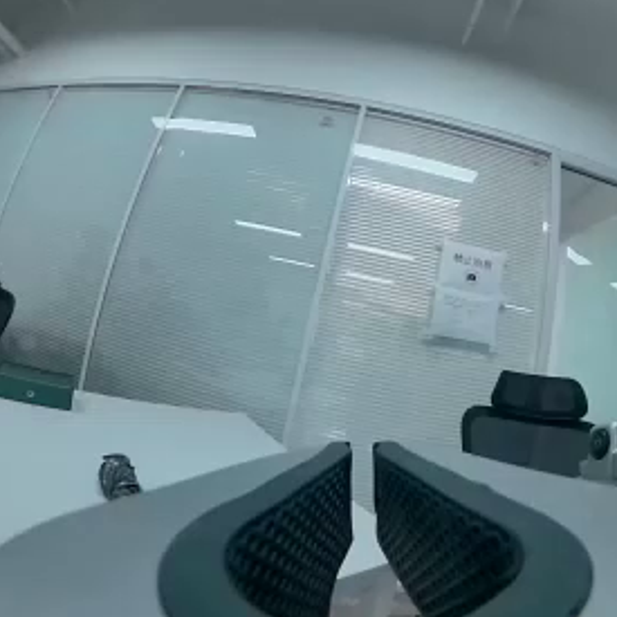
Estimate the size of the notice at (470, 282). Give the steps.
Real size ≈ 43.8 cm
Edges: (459, 338), (477, 248)
Size in pixels = √((477 - 459)² + (338 - 248)²) = 92 px
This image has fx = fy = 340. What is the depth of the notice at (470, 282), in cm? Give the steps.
Distance from the camera = focal length · real size / size in pixels = 340 · 43.8 / 92 = 161.9 cm
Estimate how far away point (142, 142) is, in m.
1.627
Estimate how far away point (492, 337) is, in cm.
149.5
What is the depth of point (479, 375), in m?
1.463
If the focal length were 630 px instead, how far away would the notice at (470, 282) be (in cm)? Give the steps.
Distance from the camera = focal length · real size / size in pixels = 630 · 43.8 / 92 = 299.9 cm
